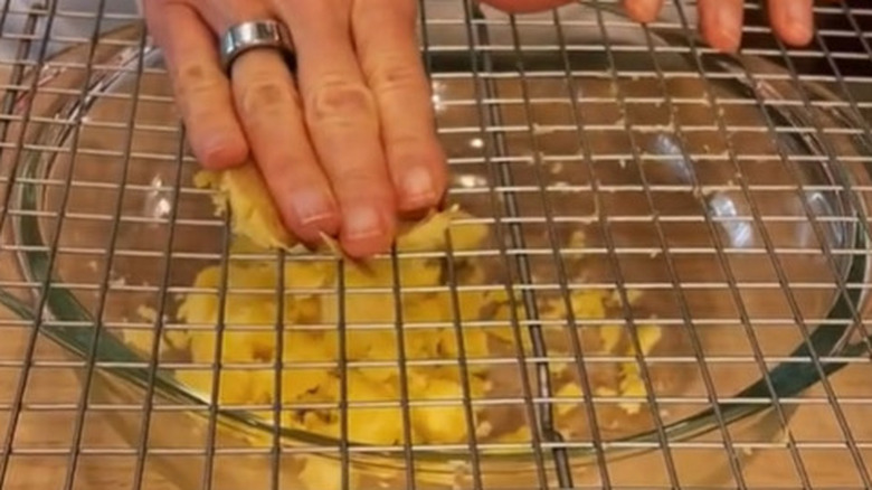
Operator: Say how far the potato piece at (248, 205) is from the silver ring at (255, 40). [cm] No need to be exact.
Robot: 6 centimetres.
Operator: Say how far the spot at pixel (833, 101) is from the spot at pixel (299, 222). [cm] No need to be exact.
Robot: 20 centimetres.
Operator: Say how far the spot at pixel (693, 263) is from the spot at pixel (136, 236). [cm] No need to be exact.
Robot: 18 centimetres.
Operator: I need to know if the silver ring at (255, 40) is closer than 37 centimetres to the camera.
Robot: Nope.
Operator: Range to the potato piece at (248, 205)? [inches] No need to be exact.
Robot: 26 inches.
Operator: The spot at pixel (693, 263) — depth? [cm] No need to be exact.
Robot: 70 centimetres.
